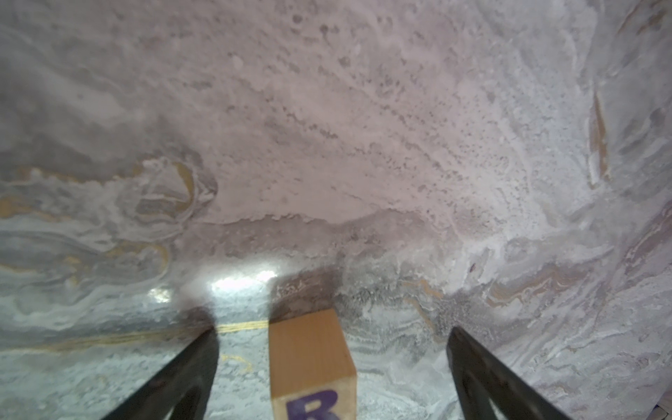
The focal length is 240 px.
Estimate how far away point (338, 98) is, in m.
0.08
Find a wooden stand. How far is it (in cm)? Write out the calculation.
Position in the image: (313, 373)
Edges: (270, 367), (353, 364)
Size in the image = √((353 - 270)² + (367 - 364)²) = 83 px
Physical size ≈ 3.0 cm
Depth = focal length · physical size / size in the image = 240 · 3.0 / 83 = 8.7 cm
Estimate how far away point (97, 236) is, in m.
0.07
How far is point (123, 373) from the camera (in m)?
0.09
